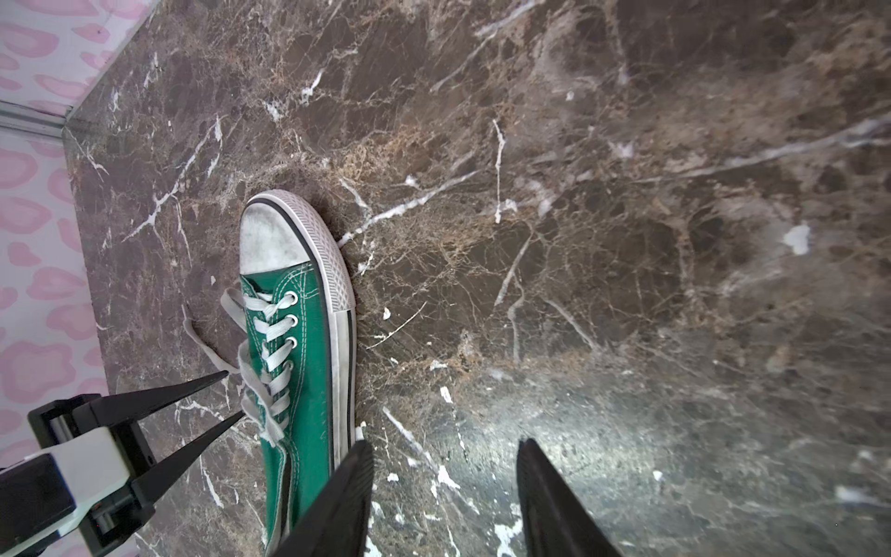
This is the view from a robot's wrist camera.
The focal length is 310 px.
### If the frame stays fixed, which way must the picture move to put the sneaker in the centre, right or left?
right

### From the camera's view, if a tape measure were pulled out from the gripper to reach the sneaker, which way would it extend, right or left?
left

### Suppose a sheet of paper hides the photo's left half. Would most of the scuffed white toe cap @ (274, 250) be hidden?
yes

